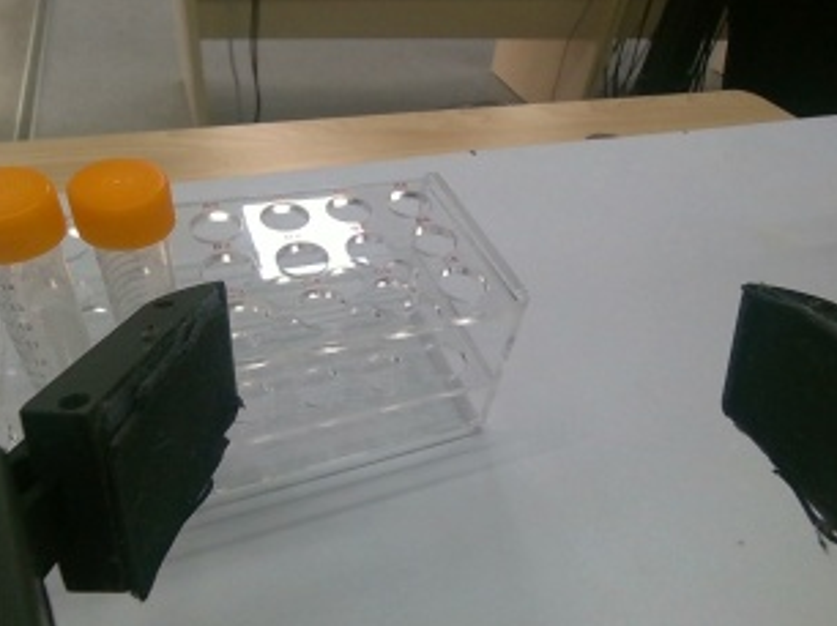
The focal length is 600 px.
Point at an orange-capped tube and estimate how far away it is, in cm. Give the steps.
Pixel: (118, 189)
Endpoints: (94, 247), (174, 212)
Span in pixels = √((174 − 94)² + (247 − 212)²) = 87 px
Real span ≈ 1.8 cm
Depth = focal length × real span / span in pixels = 600 × 1.8 / 87 = 12.4 cm
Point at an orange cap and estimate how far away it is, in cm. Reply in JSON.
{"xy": [1, 214], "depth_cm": 11.8}
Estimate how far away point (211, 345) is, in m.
0.088
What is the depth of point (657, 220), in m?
0.380
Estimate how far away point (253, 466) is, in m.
0.212
